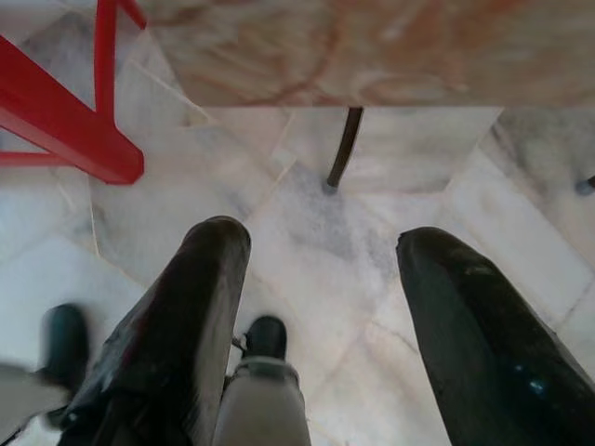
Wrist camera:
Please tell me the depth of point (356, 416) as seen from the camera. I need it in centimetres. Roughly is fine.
Somewhere near 65 cm.
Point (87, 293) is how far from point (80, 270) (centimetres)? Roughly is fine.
4 cm
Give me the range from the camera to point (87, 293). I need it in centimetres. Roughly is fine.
Around 64 cm.
